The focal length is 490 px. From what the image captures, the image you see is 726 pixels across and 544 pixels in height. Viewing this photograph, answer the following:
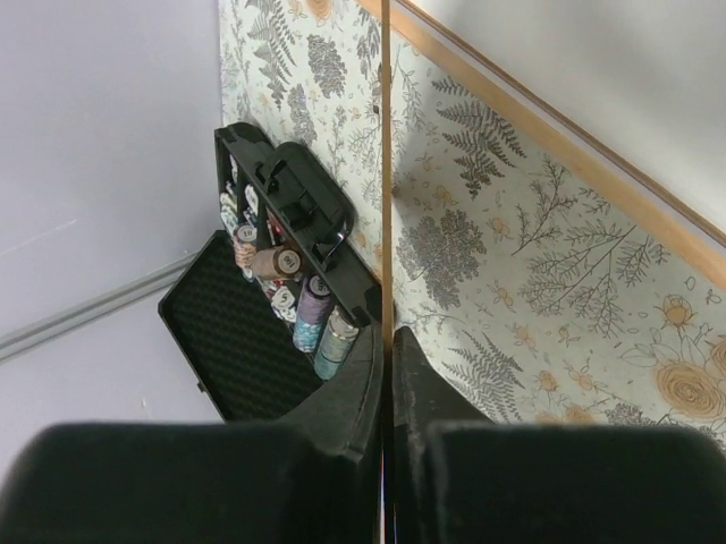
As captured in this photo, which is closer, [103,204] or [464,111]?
[464,111]

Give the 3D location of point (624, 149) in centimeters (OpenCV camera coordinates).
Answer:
(14.0, -6.6, 25.3)

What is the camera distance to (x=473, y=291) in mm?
418

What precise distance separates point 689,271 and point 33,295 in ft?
2.87

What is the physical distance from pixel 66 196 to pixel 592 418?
0.69 m

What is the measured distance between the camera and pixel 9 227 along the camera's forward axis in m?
0.66

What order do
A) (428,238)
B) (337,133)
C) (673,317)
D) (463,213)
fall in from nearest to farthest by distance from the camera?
(673,317), (463,213), (428,238), (337,133)

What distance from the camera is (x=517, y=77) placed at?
29.0 cm

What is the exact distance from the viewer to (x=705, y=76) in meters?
0.21

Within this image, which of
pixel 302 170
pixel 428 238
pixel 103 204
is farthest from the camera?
pixel 103 204

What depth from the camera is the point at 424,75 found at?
356 mm

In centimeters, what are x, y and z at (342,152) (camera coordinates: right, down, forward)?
(-2.0, -12.1, 49.8)

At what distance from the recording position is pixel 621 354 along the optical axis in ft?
1.03

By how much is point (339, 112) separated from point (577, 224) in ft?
0.86

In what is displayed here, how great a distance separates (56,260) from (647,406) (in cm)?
79.3

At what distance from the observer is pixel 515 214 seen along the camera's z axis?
0.34m

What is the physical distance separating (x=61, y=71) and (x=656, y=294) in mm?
606

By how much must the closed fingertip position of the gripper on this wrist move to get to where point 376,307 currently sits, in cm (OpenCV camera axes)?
(0.7, 1.9, 38.2)

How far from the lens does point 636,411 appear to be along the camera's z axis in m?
0.32

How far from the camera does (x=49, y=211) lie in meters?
0.68

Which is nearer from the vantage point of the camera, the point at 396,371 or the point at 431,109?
the point at 396,371

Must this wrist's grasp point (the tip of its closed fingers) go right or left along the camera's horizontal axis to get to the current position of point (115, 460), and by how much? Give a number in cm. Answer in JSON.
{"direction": "left", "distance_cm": 2.5}

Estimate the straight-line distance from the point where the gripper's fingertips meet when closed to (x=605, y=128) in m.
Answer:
0.19

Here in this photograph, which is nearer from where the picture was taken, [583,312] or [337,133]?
[583,312]

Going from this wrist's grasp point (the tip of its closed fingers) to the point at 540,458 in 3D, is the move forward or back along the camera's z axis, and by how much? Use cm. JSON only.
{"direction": "back", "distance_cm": 11.8}

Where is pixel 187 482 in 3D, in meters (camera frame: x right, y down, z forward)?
(-0.011, 0.013, 0.031)

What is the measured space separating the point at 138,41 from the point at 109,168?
0.19 metres
